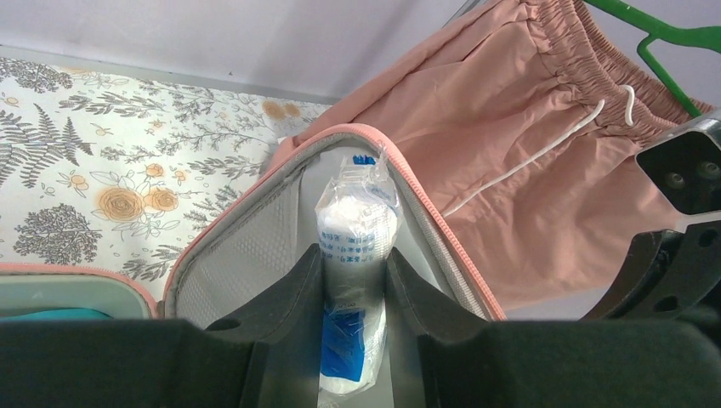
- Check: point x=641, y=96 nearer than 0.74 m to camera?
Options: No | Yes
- Yes
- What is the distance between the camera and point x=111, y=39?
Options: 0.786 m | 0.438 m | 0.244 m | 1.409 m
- 0.438 m
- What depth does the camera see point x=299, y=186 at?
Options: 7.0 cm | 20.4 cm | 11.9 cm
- 20.4 cm
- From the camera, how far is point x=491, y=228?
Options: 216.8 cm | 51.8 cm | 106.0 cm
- 51.8 cm
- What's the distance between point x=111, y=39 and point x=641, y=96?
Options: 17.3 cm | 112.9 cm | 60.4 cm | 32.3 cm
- 60.4 cm
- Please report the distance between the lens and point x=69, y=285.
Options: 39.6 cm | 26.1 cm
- 26.1 cm
